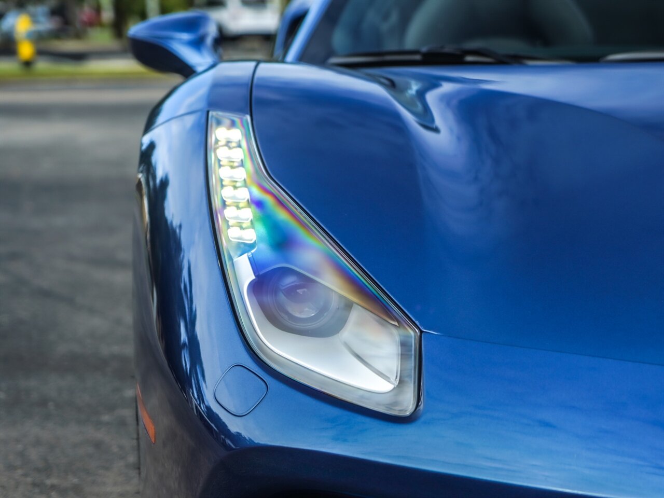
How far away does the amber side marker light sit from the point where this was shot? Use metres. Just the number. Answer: 2.06
